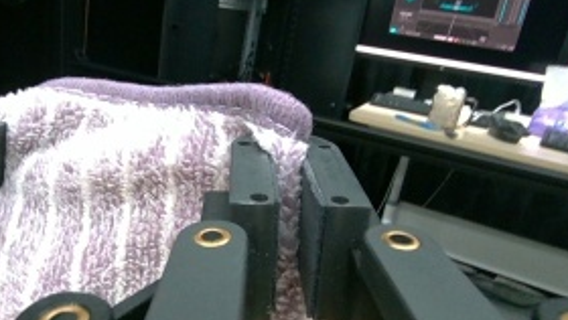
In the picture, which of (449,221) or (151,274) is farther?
(449,221)

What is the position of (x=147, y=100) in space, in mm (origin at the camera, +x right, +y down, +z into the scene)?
(-46, -20, 143)

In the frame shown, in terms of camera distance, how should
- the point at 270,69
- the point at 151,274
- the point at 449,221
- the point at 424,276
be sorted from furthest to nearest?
1. the point at 270,69
2. the point at 449,221
3. the point at 151,274
4. the point at 424,276

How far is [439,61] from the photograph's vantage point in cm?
145.3

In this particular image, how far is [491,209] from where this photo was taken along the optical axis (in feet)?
6.006

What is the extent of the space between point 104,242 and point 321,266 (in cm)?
6.8

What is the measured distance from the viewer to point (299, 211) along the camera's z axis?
0.099 metres

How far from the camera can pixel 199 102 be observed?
0.424 feet

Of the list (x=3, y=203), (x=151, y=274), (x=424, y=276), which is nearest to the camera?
(x=424, y=276)

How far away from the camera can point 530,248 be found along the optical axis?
1.496 m

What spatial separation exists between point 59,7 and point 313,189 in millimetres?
1437

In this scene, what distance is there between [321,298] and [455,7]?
1505 millimetres

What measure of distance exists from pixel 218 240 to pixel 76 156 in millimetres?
88

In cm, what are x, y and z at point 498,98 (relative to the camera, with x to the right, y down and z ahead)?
(69.3, -20.3, 149.9)

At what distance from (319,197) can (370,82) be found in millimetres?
1947

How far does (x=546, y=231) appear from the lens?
178.6 cm

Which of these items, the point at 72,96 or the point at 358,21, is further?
the point at 358,21

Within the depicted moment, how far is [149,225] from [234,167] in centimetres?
4.1

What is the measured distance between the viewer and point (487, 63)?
1419 mm

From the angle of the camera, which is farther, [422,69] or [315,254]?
[422,69]

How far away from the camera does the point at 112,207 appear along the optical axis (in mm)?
123

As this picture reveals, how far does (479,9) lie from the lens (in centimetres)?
138.7

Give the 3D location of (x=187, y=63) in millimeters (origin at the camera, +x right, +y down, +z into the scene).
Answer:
(-332, -331, 1486)
